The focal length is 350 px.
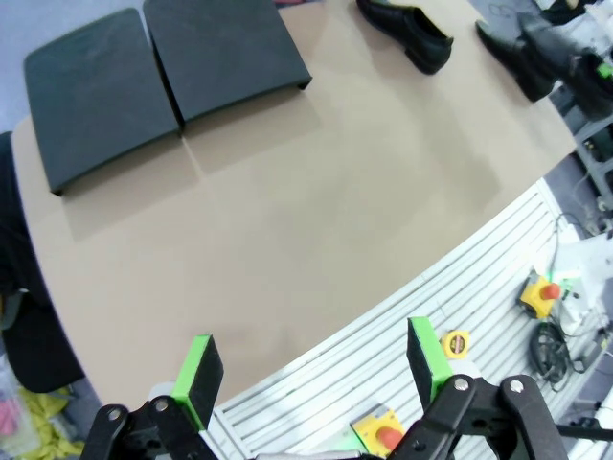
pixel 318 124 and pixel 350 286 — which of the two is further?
pixel 318 124

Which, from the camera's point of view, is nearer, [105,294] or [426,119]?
[105,294]

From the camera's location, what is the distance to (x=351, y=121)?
58.6cm

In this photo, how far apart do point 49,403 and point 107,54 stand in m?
1.353

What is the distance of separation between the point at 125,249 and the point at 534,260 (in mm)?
901

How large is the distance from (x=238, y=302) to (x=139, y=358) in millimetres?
166

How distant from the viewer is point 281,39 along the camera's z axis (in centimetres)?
50.1

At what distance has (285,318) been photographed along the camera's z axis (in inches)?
19.01

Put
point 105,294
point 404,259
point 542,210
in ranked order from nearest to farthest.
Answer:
point 105,294
point 404,259
point 542,210

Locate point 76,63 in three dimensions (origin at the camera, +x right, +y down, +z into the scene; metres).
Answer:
(-0.352, -0.263, 0.402)

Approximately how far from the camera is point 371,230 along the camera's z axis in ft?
1.776

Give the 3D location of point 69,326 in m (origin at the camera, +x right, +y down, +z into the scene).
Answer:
(-0.346, 0.132, 0.414)

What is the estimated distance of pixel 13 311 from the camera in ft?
2.691

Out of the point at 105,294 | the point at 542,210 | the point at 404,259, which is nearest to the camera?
the point at 105,294

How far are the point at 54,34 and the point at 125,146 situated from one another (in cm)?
189.2

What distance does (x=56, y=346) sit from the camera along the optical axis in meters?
0.866

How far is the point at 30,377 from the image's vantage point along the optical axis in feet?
2.642

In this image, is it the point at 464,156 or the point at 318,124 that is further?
the point at 464,156

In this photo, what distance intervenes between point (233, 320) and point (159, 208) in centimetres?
19.7

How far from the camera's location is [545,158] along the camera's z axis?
68.2cm

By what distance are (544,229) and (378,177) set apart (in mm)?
578

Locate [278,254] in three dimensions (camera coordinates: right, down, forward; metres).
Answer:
(-0.041, 0.027, 0.503)

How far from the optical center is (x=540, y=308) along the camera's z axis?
0.667 meters
